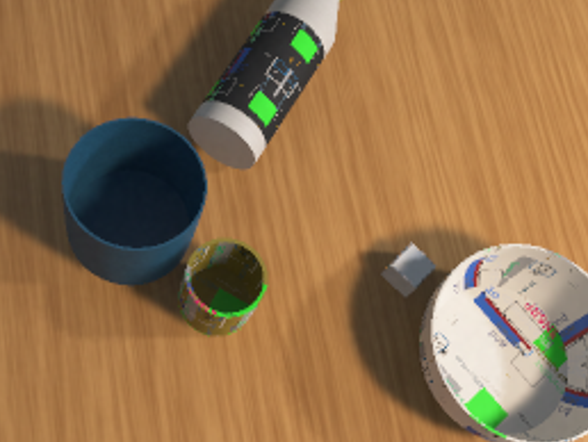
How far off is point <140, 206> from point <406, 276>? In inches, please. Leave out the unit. 7.7
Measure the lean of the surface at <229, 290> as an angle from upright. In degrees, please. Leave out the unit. 89
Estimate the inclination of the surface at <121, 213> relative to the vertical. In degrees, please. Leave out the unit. 90
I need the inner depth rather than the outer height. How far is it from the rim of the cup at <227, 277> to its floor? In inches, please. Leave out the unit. 2.0
